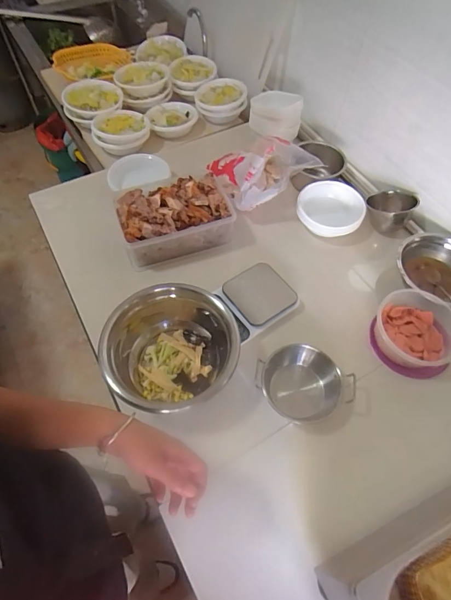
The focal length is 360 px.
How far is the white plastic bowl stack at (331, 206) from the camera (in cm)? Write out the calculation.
Opposite edges: (296, 209), (366, 209)
Real span ≈ 17.2 cm
Span in pixels = 366 - 296 = 70 px
Distance from the camera = focal length · real span / span in pixels = 360 · 17.2 / 70 = 88.5 cm
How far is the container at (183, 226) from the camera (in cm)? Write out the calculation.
Opposite edges: (122, 233), (231, 202)
Real span ≈ 26.3 cm
Span in pixels = √((231 - 122)² + (233 - 202)²) = 113 px
Distance from the camera = focal length · real span / span in pixels = 360 · 26.3 / 113 = 83.8 cm
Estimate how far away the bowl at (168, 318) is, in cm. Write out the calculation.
Opposite edges: (97, 346), (241, 346)
Real span ≈ 26.0 cm
Span in pixels = 241 - 97 = 144 px
Distance from the camera = focal length · real span / span in pixels = 360 · 26.0 / 144 = 65.0 cm
